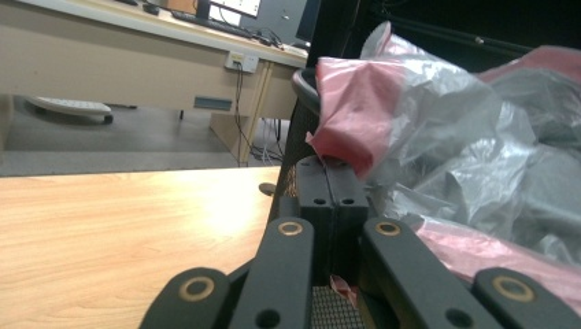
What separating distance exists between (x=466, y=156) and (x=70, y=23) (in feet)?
4.799

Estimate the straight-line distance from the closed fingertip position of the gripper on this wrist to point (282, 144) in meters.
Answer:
2.141

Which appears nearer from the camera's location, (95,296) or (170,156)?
(95,296)

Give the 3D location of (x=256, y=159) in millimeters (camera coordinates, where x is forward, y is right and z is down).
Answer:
(1975, -219, -27)

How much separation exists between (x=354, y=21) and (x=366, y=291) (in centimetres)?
152.8

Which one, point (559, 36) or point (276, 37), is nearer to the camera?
point (559, 36)

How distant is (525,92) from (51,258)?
447 millimetres

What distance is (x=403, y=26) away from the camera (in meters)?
1.331

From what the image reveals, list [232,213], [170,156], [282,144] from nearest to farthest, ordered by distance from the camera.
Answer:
[232,213] < [170,156] < [282,144]

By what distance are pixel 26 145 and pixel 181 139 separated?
2.527 ft

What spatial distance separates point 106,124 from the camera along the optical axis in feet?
5.953

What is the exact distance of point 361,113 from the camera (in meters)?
0.114

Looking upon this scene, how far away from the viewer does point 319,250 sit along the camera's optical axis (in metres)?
0.082

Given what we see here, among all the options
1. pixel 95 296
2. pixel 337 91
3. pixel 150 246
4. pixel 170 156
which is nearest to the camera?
pixel 337 91

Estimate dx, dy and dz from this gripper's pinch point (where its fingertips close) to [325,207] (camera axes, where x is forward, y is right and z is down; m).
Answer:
(-0.033, -0.001, 0.005)

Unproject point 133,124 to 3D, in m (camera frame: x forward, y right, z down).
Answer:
(1.928, -1.020, -0.259)

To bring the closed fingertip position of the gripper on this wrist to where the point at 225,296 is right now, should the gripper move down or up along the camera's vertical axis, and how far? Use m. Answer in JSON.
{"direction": "down", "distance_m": 0.018}

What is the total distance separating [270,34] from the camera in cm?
183.7

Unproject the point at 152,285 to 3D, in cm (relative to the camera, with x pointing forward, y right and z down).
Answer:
(32.6, -15.2, 13.5)

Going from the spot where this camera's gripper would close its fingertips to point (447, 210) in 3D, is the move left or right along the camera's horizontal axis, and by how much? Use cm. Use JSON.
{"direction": "right", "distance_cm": 6.2}

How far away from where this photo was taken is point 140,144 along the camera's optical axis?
172.9 cm

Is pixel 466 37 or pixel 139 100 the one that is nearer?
pixel 466 37

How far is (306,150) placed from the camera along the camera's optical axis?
0.656 ft

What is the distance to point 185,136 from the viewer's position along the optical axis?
6.561 ft

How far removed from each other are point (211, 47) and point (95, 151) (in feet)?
2.657

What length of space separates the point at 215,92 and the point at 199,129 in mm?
635

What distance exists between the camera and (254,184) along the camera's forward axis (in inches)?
23.07
